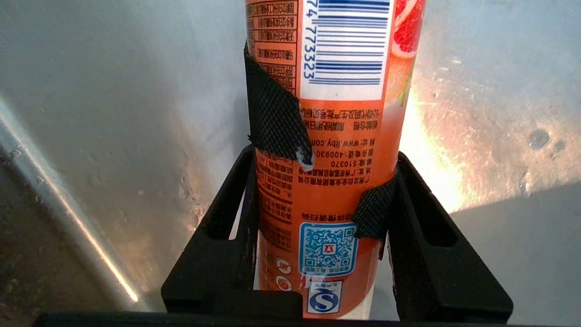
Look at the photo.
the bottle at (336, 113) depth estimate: 0.08 meters
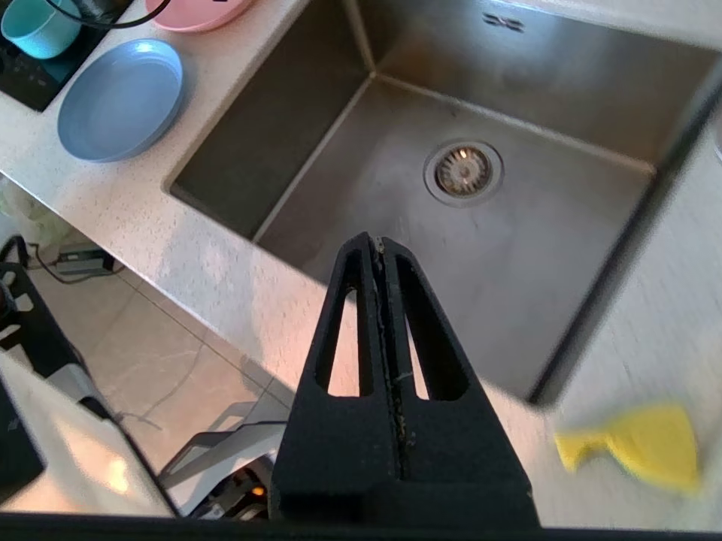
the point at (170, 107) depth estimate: 0.66 meters
